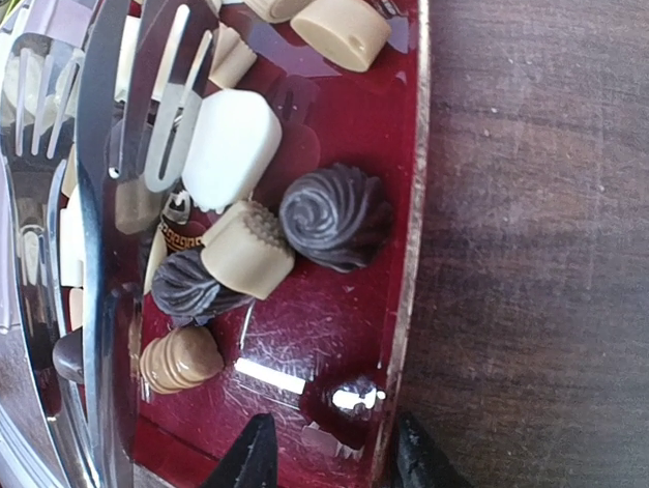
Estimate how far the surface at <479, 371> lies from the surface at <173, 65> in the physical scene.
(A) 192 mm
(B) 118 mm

B

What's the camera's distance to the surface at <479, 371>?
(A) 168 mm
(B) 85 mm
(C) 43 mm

B

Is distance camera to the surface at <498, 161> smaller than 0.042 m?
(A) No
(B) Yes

A

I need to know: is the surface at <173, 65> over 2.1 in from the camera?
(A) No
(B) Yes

B

